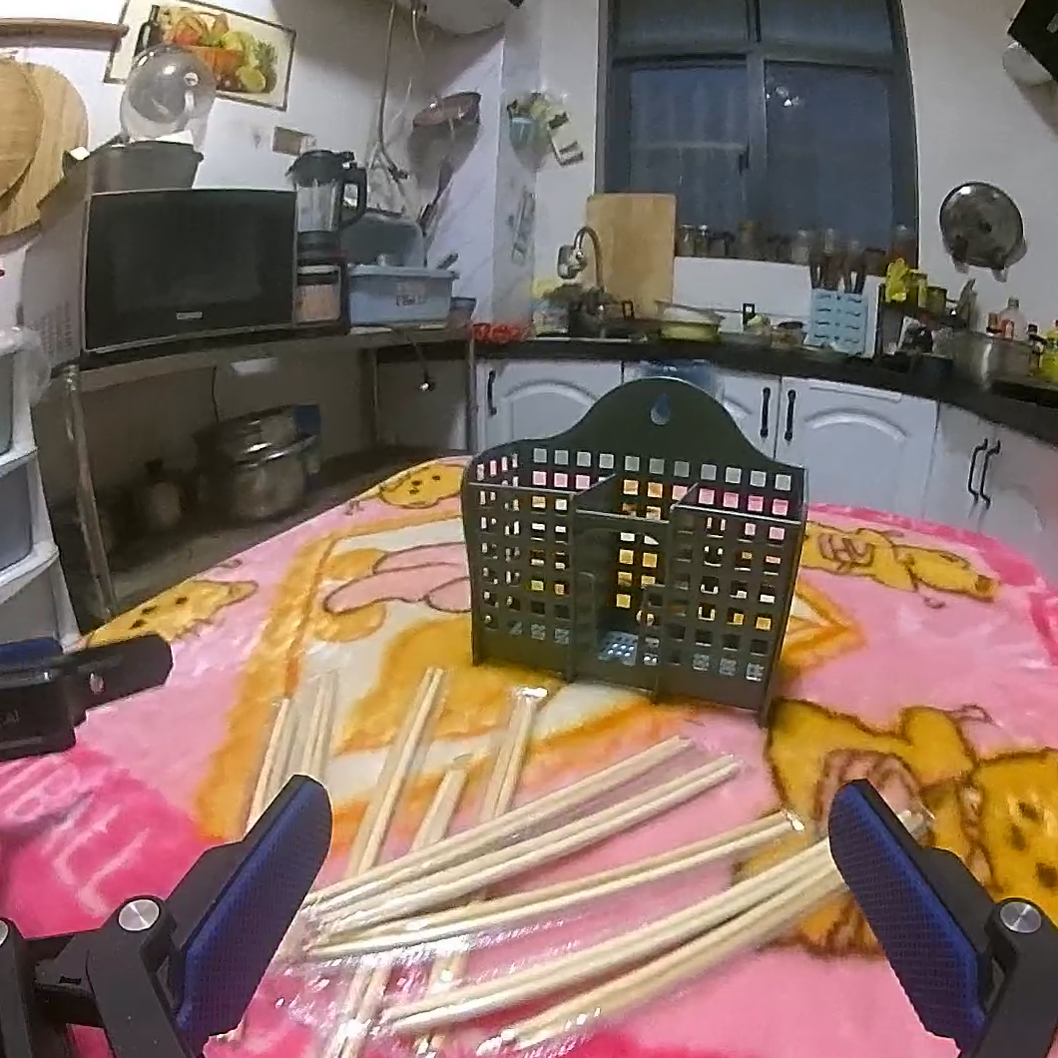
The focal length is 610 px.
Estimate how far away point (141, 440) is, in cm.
103.5
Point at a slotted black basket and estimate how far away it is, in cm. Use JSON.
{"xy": [656, 489], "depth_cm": 35.8}
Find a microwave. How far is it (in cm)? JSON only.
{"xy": [135, 272], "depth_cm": 63.0}
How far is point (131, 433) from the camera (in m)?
1.008
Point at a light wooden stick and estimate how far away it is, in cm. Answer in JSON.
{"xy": [628, 948], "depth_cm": 18.1}
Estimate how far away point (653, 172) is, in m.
1.835
